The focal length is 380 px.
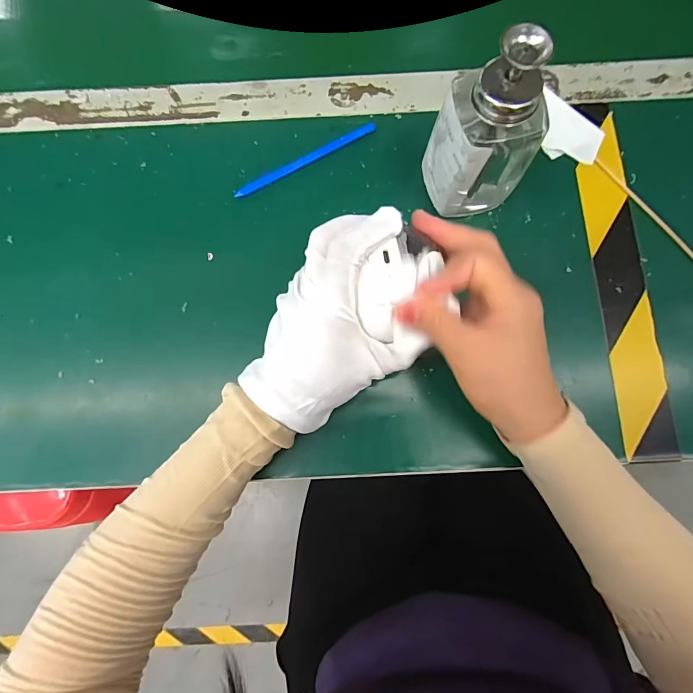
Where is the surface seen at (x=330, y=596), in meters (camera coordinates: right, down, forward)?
(-0.018, 0.297, 0.453)

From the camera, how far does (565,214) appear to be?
1.019 ft

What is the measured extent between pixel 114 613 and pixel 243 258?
0.246m

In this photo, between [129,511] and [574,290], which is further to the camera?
[574,290]

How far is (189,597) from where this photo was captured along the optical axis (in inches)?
38.13

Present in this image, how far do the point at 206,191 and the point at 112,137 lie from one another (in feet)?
0.342

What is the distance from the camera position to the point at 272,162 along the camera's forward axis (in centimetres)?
32.7

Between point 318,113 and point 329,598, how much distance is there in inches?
20.40

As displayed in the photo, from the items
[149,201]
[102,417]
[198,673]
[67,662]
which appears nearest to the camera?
[67,662]

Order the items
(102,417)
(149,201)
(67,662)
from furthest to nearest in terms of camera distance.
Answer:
(149,201) → (102,417) → (67,662)

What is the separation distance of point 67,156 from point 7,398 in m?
0.209

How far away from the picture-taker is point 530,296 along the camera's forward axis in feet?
0.656

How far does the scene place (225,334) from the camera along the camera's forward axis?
0.301 meters

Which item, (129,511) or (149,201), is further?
(149,201)

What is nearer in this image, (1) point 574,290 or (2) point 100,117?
(1) point 574,290

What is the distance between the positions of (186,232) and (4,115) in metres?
0.216

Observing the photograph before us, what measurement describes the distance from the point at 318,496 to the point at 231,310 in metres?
0.295

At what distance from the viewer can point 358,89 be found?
0.340 m

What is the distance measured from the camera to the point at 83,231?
12.36 inches

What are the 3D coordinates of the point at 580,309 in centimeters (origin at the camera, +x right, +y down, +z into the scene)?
(18.2, -2.9, 29.7)

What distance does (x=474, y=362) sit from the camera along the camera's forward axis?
20.8 centimetres

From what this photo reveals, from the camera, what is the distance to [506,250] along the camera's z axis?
1.025ft

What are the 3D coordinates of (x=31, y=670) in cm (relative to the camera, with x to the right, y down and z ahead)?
(-16.5, 17.0, 20.0)
